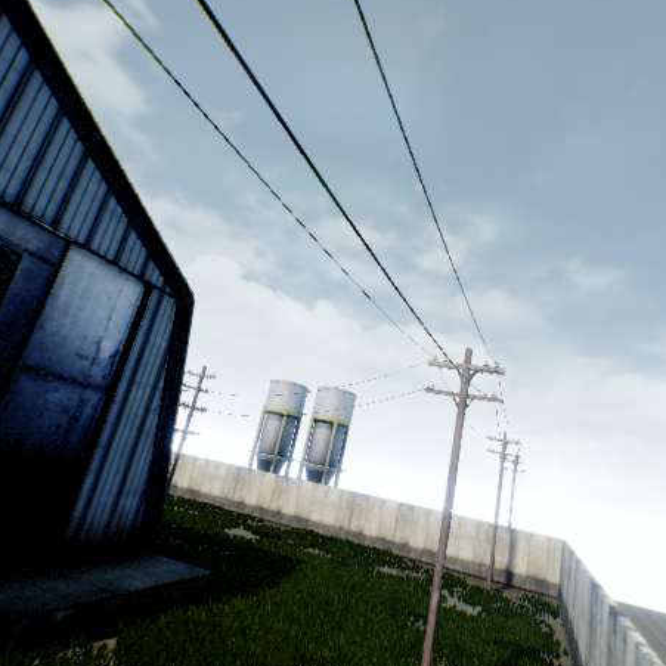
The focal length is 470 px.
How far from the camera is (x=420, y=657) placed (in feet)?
53.3

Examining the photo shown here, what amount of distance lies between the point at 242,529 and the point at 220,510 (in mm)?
6985

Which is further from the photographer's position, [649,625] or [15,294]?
[649,625]

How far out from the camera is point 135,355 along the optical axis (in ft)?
65.1

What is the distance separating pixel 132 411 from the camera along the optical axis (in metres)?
20.0

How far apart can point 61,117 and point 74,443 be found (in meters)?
11.1

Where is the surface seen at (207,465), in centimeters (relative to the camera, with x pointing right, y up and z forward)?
(-1107, -1203, 4443)

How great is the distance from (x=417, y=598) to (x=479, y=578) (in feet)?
41.1

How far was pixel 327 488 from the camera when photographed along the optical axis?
3937 cm

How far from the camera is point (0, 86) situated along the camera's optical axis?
14529 millimetres

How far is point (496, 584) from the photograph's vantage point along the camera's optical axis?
32163mm

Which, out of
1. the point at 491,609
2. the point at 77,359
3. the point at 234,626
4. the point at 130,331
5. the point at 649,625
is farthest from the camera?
the point at 649,625

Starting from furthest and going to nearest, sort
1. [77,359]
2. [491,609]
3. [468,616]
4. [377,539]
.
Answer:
[377,539], [491,609], [468,616], [77,359]

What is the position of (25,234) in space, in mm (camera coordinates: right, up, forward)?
(-9332, 3054, 15443)

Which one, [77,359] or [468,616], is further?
[468,616]

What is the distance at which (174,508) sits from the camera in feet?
126

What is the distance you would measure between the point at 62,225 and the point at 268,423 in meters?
36.4

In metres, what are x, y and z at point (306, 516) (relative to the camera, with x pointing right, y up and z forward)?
(-1.93, -14.94, 39.34)

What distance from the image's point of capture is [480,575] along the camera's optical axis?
32966 millimetres

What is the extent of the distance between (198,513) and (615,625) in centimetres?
3141

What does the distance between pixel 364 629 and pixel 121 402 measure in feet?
41.4

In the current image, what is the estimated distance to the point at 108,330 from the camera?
61.1 ft

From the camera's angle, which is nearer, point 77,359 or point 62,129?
point 62,129
